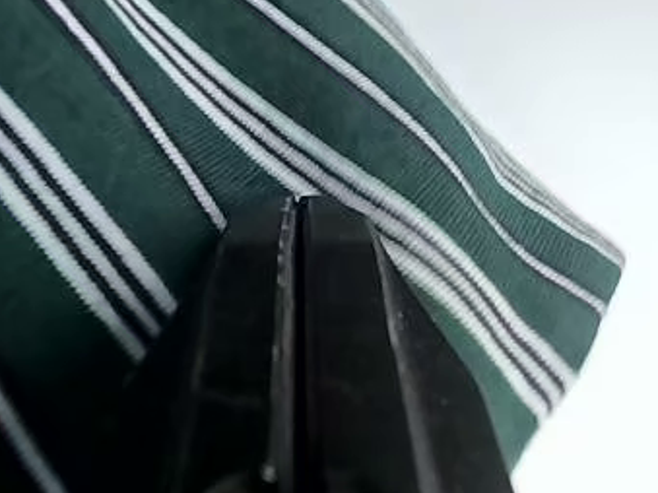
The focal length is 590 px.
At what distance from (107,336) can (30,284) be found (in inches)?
0.51

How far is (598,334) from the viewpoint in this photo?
0.122 meters

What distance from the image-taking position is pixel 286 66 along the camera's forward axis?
0.370 feet

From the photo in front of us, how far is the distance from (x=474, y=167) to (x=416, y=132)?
0.048ft

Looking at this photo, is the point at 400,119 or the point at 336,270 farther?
the point at 400,119

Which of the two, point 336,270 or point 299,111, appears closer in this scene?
point 336,270

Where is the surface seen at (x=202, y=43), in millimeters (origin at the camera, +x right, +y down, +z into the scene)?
(-24, -39, 109)

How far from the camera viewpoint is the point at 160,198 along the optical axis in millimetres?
91

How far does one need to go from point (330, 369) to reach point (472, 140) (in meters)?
0.080

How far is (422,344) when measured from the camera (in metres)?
0.065

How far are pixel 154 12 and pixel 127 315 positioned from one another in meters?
0.060

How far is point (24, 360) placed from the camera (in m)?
0.078

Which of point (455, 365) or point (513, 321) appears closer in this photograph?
point (455, 365)

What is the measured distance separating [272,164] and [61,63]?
3.9 centimetres

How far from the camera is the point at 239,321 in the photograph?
0.066 m

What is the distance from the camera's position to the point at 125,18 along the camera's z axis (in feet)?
0.337

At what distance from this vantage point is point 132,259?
8.6 cm

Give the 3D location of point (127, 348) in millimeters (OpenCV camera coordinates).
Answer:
(-28, 14, 82)

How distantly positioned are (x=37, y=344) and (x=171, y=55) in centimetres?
5.7

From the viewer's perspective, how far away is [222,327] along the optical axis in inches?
2.57

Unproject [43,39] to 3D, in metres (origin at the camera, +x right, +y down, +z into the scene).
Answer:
(-0.047, -0.034, 0.091)
